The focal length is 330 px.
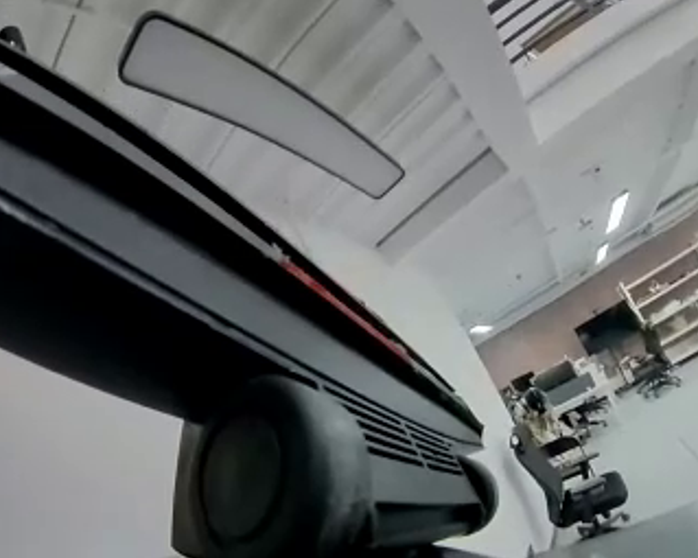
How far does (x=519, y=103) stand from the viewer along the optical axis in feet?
5.27

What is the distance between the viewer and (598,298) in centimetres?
573.2

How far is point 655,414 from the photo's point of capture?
3339 mm

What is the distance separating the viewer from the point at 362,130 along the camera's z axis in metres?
1.74

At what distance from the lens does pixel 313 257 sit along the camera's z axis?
1890 mm

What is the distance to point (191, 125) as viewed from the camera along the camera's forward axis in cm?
130.4

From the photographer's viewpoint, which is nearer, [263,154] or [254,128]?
[254,128]

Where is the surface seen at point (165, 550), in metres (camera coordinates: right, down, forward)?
(-0.415, 0.558, 0.498)

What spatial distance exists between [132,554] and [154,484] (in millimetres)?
170

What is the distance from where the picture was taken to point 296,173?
1784 mm

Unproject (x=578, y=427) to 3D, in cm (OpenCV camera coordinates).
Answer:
(357.8, 204.4, 410.8)

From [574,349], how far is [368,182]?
250.77 inches

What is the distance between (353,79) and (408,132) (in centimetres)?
50.8

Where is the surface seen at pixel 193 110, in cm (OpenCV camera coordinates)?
(-58.8, -68.7, 125.2)

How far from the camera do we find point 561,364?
13.577 ft

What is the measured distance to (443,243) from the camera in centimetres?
317.2

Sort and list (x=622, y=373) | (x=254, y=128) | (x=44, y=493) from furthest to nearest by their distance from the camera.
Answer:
(x=622, y=373) > (x=254, y=128) > (x=44, y=493)

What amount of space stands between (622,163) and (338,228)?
3249 mm

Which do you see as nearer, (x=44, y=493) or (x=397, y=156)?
(x=44, y=493)

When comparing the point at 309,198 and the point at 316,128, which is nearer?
the point at 316,128

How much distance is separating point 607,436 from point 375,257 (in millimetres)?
4287

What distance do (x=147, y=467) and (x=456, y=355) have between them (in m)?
2.38

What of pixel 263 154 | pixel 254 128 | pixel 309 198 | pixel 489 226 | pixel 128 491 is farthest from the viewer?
pixel 489 226
